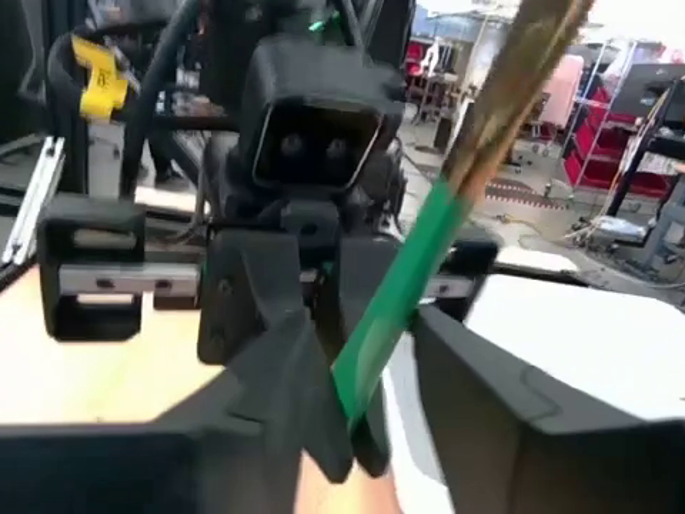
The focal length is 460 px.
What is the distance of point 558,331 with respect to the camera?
49.8cm

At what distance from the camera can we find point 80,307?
6.33 inches

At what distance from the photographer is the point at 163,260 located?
0.168 m

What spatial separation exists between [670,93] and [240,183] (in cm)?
417.3

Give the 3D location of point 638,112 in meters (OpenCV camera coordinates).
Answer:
(2.290, -1.125, 3.735)

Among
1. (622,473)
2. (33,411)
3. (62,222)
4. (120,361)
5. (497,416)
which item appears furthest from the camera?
(120,361)

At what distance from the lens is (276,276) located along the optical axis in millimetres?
155

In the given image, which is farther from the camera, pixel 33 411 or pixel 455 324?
pixel 33 411

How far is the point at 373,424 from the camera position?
0.131 metres

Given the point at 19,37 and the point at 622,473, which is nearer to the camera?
the point at 622,473

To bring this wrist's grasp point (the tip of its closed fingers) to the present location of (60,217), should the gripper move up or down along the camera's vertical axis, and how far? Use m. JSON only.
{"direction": "up", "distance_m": 0.030}

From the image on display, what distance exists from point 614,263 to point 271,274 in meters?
3.962

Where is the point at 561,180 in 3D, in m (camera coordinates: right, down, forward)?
(2.252, -0.790, 4.938)

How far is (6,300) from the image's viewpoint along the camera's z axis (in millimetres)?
407

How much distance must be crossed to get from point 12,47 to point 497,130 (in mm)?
3684

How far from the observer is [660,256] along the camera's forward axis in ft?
11.727

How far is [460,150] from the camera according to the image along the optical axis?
0.084 meters

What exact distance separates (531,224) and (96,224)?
4.136 meters

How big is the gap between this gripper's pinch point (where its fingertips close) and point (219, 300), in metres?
0.070

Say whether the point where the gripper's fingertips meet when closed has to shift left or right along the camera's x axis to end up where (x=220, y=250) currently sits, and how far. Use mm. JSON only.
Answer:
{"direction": "left", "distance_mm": 45}

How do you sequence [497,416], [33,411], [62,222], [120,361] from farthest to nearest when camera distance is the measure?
[120,361] → [33,411] → [62,222] → [497,416]

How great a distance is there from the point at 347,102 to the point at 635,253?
4141mm

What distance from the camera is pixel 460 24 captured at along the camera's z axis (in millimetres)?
4709

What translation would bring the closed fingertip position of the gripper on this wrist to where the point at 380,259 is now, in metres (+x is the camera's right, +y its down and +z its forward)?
(0.011, -0.017, 0.065)

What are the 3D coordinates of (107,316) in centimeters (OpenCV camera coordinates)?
(-8.8, 2.2, 16.8)

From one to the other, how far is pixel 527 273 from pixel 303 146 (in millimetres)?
591

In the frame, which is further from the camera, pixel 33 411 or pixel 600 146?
pixel 600 146
